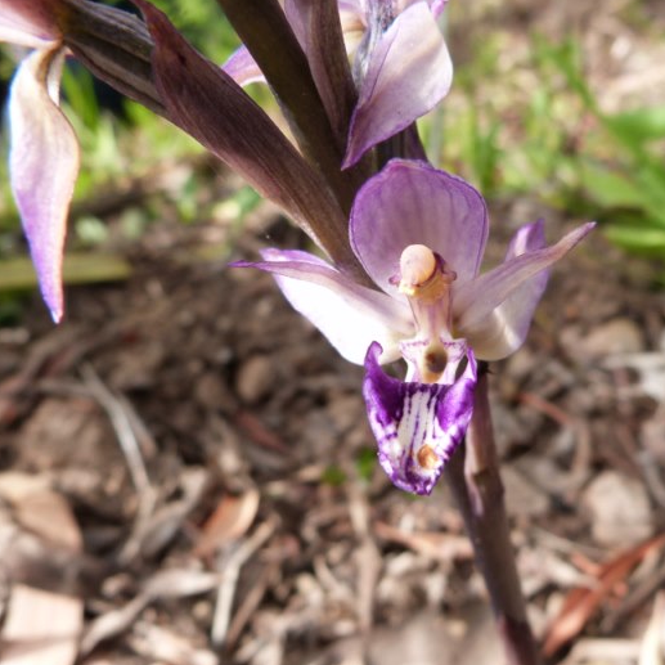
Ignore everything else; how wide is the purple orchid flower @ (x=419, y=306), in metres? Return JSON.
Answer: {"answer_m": 0.034}
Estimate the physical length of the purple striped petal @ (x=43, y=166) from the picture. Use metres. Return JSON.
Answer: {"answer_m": 0.027}
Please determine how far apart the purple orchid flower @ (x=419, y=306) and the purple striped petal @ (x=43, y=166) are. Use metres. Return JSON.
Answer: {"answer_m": 0.041}
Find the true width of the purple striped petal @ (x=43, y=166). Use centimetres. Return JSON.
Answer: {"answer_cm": 0.7}
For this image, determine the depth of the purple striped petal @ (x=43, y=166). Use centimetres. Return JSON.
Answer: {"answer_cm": 13.8}
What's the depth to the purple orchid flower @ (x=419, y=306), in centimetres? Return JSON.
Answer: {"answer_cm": 14.4}
